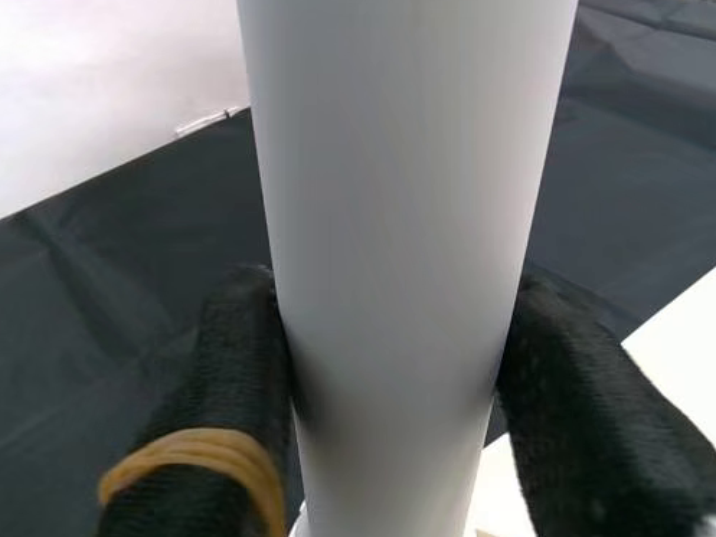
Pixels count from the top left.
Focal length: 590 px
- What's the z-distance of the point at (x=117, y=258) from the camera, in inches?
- About 13.0 in.
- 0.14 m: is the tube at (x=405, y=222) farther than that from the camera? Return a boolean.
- false
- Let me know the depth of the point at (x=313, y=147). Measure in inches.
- The camera is 2.4 in from the point at (x=313, y=147).
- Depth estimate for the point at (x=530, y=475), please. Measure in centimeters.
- Maybe 7.1 cm.
